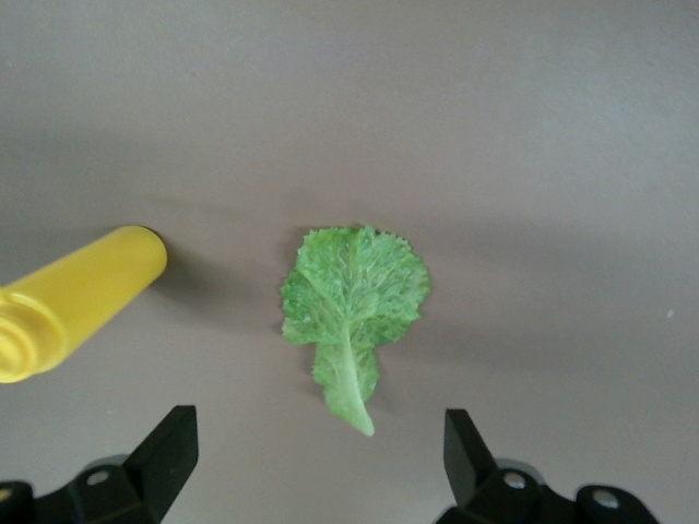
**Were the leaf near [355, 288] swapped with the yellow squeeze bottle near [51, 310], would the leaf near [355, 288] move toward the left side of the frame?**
yes

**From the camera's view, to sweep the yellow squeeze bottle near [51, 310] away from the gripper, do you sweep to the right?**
no

